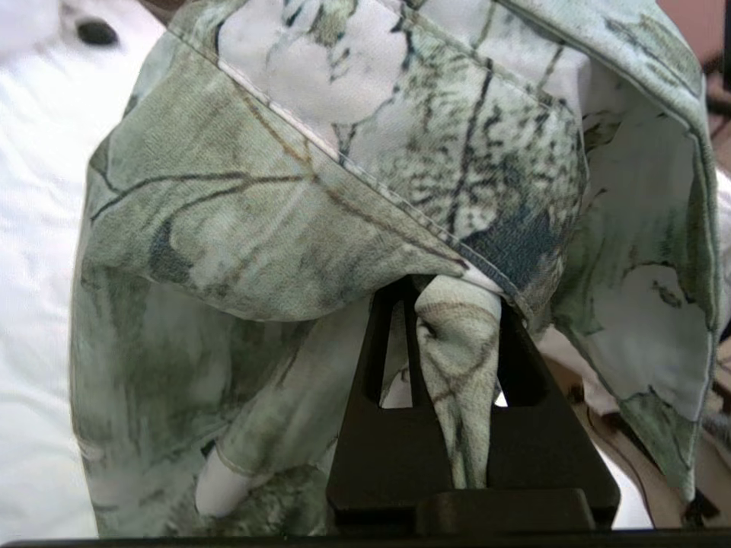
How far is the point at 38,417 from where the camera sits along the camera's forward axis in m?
0.449

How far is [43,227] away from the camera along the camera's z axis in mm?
583

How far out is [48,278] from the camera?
54.4 cm

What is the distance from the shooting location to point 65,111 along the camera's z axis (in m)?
0.715

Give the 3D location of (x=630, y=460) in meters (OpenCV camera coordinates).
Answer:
(0.810, 0.569, 1.459)

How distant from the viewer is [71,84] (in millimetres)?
757

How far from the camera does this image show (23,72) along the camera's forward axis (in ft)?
2.416

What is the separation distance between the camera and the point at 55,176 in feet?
2.082

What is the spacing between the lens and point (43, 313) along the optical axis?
515 mm

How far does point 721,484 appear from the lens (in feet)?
4.978

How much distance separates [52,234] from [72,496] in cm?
30.6

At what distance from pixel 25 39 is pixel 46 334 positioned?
19.97 inches

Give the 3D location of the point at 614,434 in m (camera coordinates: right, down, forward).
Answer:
(0.794, 0.512, 1.521)

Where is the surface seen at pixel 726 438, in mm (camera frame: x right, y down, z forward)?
(1238, 562, 1615)
